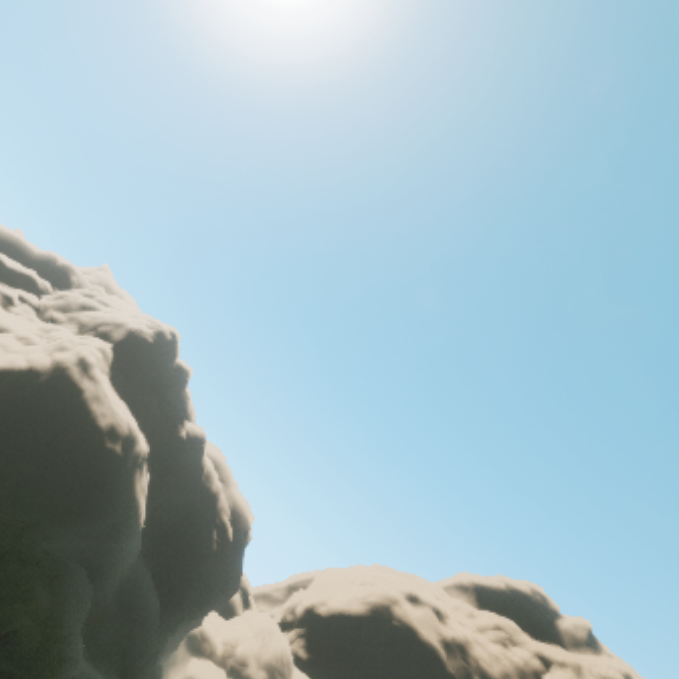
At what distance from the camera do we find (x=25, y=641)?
116 ft

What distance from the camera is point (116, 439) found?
144 ft

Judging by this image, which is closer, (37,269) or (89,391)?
(89,391)

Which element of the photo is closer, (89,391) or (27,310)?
(89,391)

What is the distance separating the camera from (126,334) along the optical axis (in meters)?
53.4

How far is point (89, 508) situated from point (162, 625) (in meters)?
22.3

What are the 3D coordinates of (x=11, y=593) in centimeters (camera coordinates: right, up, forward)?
(-1858, -1387, 3637)

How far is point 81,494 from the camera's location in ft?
132

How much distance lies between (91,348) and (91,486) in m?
10.6

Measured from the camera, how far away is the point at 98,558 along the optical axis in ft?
150

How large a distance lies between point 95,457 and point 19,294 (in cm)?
1979

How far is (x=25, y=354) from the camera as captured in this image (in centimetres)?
4137

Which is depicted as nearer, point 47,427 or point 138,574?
point 47,427

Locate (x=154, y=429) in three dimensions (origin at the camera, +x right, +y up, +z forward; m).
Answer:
(-17.08, -7.75, 57.95)

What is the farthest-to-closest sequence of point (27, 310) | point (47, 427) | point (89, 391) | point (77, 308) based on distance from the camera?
point (77, 308) > point (27, 310) > point (89, 391) > point (47, 427)

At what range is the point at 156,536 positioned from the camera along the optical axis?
59645 millimetres

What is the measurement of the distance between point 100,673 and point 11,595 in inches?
560

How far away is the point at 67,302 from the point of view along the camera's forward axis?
182 ft

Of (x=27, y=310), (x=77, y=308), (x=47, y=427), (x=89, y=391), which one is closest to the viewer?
(x=47, y=427)

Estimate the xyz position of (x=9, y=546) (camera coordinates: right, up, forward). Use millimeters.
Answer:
(-19618, -11883, 37830)

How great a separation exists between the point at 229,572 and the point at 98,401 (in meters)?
30.8

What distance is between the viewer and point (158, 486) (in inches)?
2326

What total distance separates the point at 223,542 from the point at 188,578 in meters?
6.76
